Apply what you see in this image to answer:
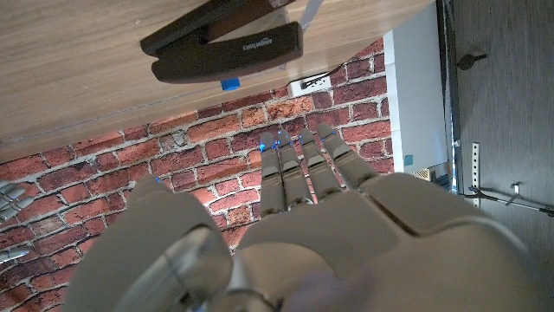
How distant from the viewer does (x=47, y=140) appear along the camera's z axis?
503mm

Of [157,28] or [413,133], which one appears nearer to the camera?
[157,28]

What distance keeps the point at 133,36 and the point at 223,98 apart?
442mm

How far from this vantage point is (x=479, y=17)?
4.094 ft

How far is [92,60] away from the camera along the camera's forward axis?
0.190 metres

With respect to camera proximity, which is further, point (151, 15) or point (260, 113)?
point (260, 113)

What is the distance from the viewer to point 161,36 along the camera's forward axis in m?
0.171

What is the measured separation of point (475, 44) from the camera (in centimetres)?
129.5

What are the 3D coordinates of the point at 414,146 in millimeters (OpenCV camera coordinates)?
(1190, -116, 1619)

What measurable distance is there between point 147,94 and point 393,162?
814 mm

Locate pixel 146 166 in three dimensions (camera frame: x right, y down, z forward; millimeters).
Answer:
(-456, 19, 697)

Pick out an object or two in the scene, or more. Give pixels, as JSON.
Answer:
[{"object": "black stapler", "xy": [227, 43]}]

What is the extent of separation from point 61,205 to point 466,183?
98.92 inches

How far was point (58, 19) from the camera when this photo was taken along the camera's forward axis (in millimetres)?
131

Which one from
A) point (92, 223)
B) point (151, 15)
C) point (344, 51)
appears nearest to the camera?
point (151, 15)

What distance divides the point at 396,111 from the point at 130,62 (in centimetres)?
79.1

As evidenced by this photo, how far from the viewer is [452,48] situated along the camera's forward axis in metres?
1.418

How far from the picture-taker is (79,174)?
72.4cm
